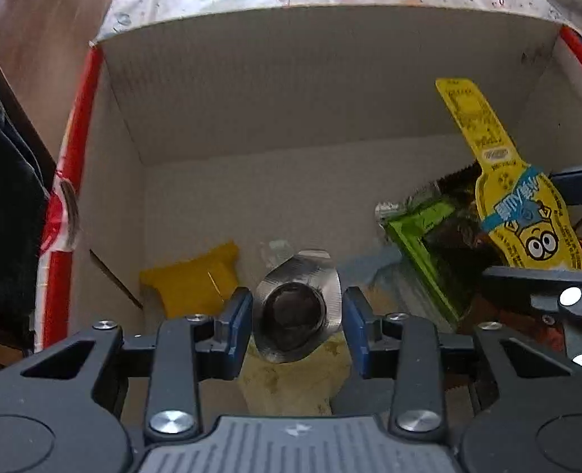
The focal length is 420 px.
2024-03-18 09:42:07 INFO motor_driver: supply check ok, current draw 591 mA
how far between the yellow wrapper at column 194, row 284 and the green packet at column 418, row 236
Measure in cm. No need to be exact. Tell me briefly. My estimate is 12 cm.
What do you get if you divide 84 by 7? Dividing 84 by 7 gives 12.
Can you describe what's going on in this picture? The camera looks down into an open box with a pale inside and red edges. Several colourful packets lie in it, mostly toward the right and the bottom of the view. Black gripper parts reach in from the lower edge, with a shiny faceted object between them.
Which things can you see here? I can see an open box, a yellow pack with a cartoon face, a green packet, other yellow wrapping, a shiny faceted object and black gripper parts.
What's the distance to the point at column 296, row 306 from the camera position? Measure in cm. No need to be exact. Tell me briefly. 16 cm or so.
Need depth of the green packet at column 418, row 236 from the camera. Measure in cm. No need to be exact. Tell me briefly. It's roughly 23 cm from the lens.
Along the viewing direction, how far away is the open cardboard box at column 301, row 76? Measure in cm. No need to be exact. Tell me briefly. About 23 cm.
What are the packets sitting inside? An open box with red edges
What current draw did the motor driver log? The motor driver logged a current draw of 591 mA.
